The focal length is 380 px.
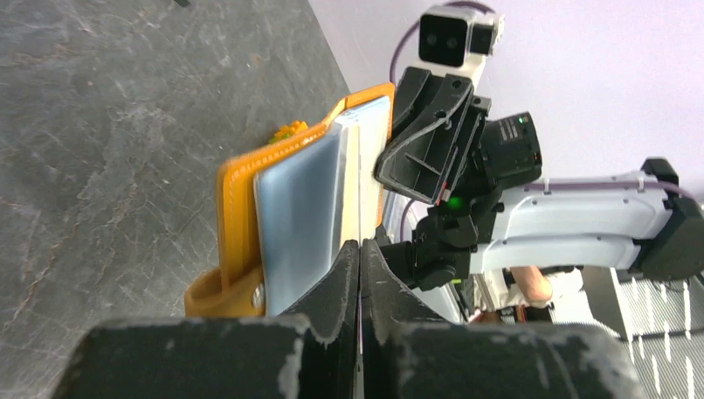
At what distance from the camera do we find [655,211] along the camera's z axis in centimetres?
37.8

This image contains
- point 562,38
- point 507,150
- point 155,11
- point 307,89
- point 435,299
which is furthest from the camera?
point 435,299

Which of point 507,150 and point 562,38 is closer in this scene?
point 507,150

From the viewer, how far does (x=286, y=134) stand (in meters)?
0.400

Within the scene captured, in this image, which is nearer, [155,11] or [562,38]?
[155,11]

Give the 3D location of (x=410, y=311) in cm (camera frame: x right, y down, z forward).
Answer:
(1.2, 2.3, 7.8)

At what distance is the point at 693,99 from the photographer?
1.999ft

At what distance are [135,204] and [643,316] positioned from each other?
207.52 inches

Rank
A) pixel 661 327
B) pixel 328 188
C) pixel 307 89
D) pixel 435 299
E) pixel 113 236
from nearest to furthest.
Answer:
pixel 328 188 → pixel 113 236 → pixel 307 89 → pixel 435 299 → pixel 661 327

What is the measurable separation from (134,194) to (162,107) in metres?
0.077

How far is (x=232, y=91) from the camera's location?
0.372 m

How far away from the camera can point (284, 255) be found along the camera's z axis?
14.1 cm

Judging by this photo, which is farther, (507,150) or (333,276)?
(507,150)

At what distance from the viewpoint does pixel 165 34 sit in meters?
0.311

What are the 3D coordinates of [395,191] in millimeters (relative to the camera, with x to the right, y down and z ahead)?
(32, -6, 275)

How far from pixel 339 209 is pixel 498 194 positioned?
0.251 metres

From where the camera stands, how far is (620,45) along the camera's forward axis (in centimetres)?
58.7

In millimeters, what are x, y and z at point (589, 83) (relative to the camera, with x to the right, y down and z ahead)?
(406, -198, 627)

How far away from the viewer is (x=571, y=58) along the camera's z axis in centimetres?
61.1

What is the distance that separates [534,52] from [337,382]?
0.698 meters

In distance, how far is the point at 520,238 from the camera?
44.4 cm

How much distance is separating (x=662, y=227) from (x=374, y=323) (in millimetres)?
456

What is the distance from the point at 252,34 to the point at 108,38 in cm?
19.6
